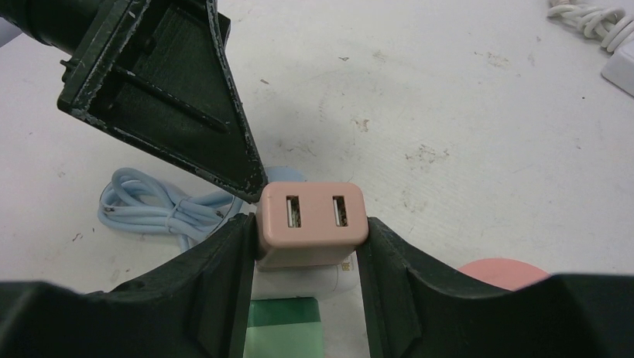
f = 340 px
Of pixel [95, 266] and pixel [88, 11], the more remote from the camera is pixel [95, 266].
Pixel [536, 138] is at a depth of 29.7 centimeters.
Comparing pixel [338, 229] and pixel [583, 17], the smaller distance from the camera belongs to pixel [338, 229].
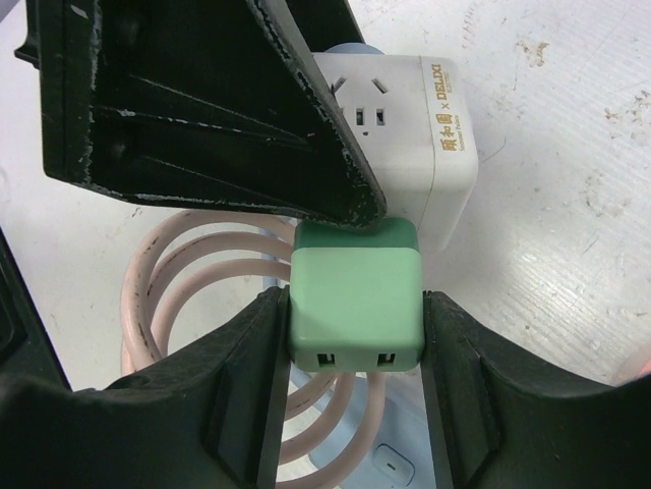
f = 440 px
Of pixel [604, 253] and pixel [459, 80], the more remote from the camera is pixel [604, 253].
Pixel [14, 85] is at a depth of 46.6 centimeters.
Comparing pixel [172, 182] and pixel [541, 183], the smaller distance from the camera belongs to pixel [172, 182].
